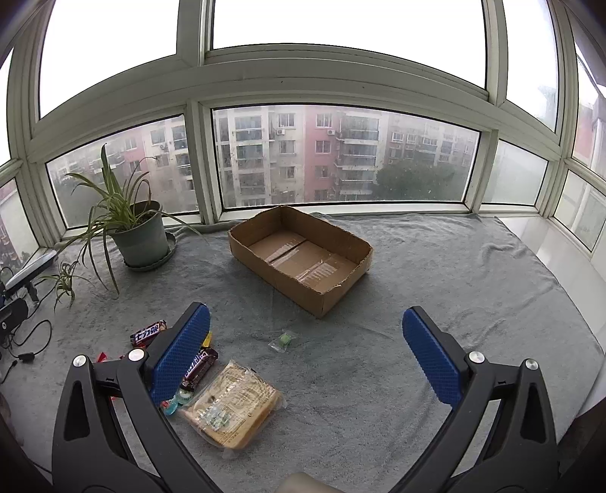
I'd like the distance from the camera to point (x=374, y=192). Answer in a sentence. In camera coordinates, point (x=374, y=192) has a depth of 661 millimetres.
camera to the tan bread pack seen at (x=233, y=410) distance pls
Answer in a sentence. The distance between the lens and the tan bread pack seen at (x=233, y=410) is 206 millimetres.
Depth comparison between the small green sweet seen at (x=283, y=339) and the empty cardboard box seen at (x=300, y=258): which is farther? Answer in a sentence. Of the small green sweet seen at (x=283, y=339) and the empty cardboard box seen at (x=300, y=258), the one farther from the camera is the empty cardboard box.
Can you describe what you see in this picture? A grey cloth-covered surface by large windows holds a potted plant, an open cardboard box and some packaged snacks, with apartment buildings outside and your gripper in front.
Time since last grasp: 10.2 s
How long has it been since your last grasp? It has been 10.2 seconds since my last grasp.
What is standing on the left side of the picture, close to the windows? It is a potted plant with long, thin green leaves.
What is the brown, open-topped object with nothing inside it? A cardboard box
